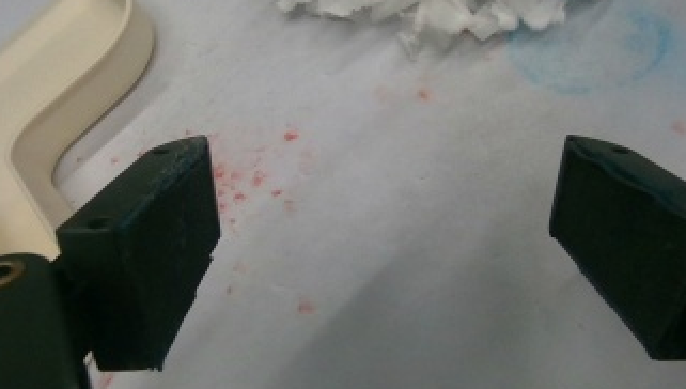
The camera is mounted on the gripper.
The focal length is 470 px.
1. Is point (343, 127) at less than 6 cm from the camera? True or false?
false
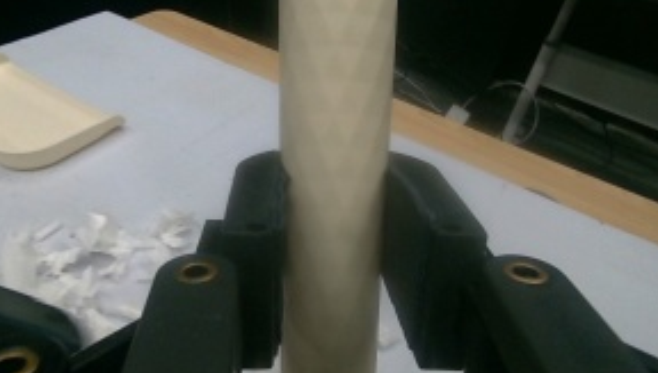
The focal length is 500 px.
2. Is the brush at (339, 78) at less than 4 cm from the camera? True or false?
false
